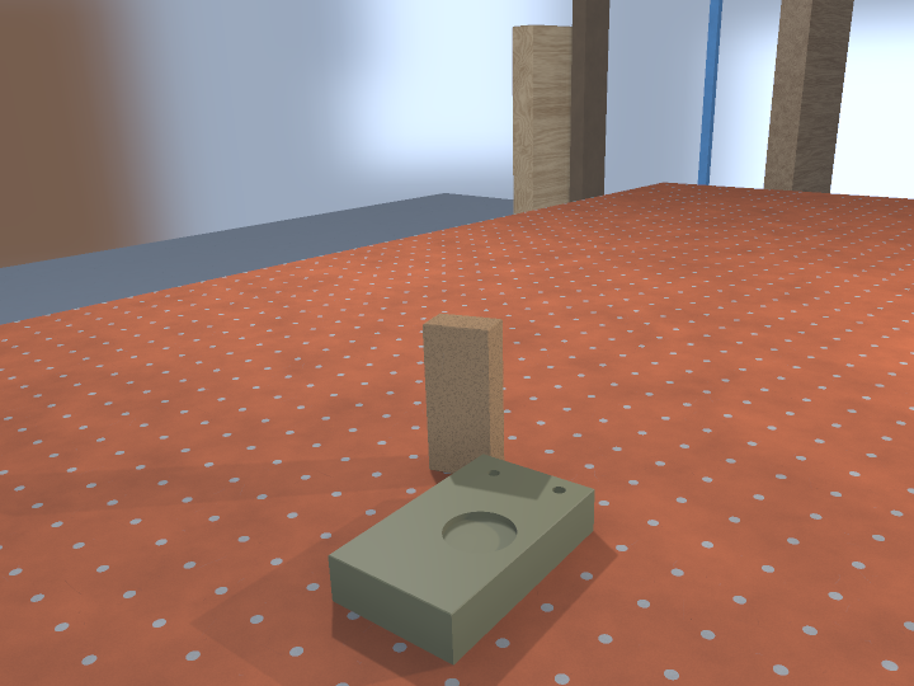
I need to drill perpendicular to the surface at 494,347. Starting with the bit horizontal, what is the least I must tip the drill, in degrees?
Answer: 0 degrees
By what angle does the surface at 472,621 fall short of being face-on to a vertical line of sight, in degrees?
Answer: 90 degrees
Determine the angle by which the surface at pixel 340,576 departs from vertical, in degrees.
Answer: 0 degrees
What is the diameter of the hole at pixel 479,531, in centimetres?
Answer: 3.8 cm
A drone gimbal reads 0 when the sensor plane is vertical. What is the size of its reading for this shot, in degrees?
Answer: 19 degrees
